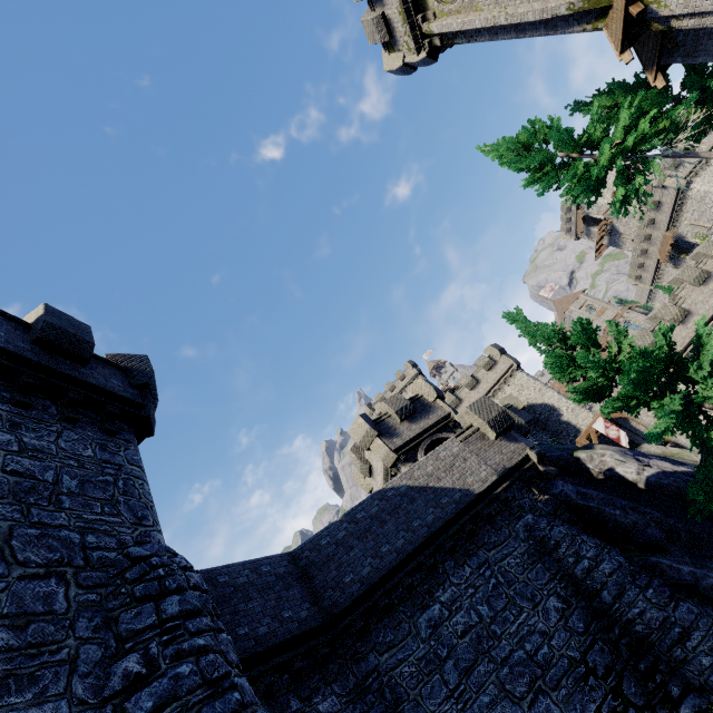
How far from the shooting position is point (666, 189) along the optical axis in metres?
44.5

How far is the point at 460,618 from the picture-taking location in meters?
11.3

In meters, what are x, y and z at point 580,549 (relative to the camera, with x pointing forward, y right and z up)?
(12.07, 7.60, -6.54)

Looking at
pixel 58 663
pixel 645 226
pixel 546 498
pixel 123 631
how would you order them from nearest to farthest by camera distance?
pixel 58 663
pixel 123 631
pixel 546 498
pixel 645 226

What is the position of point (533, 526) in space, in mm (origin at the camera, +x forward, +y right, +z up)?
(13383, 6629, -6378)

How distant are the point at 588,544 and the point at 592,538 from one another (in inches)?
13.7

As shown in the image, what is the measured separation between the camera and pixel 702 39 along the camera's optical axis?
14852 millimetres

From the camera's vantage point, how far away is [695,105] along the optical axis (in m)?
18.4

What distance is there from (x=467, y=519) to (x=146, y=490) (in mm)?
10725

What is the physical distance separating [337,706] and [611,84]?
102 ft

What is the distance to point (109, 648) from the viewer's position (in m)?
5.33

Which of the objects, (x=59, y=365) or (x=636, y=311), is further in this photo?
(x=636, y=311)

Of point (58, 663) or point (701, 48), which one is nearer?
point (58, 663)

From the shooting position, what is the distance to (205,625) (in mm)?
6375

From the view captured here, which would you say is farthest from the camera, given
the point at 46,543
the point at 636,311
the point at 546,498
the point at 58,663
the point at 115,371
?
the point at 636,311

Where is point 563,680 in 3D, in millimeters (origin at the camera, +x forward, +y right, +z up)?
(10102, 5856, -9170)

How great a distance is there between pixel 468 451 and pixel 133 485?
40.7 feet

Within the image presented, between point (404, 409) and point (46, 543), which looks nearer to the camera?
point (46, 543)

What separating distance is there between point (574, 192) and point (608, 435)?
66.7 ft

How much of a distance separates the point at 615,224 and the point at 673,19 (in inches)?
2333

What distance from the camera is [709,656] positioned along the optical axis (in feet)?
30.4

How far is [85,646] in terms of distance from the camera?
16.9 ft

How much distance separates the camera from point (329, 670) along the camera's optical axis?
10.1 metres
